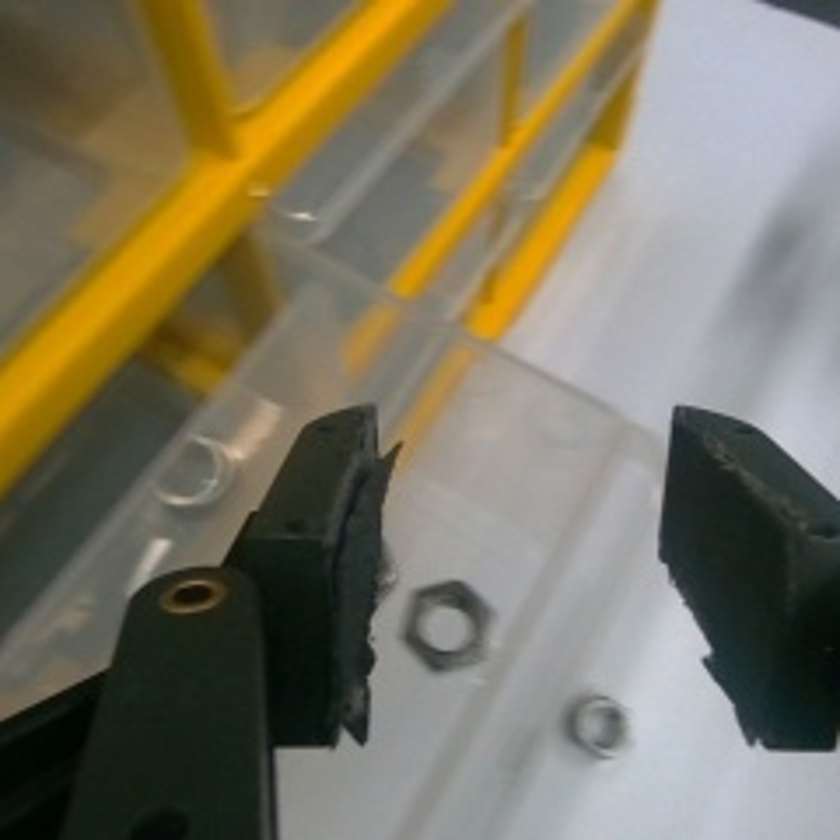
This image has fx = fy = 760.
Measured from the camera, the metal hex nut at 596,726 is 0.295 m away.
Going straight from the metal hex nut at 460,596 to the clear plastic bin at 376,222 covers 0.172 m.
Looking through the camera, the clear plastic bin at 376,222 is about 0.209 m away.
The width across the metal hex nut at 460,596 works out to 0.035 m.
